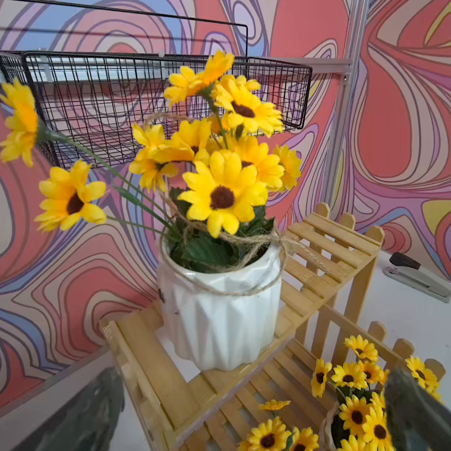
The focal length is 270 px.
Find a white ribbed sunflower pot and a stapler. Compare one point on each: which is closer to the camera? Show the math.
White ribbed sunflower pot: pixel (219, 328), depth ≈ 16.5 cm
Stapler: pixel (406, 272), depth ≈ 67.6 cm
Comparison: 16.5 < 67.6
Closer: white ribbed sunflower pot
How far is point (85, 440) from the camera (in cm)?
8.0
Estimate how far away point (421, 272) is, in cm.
65.2
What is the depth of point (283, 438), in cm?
23.9
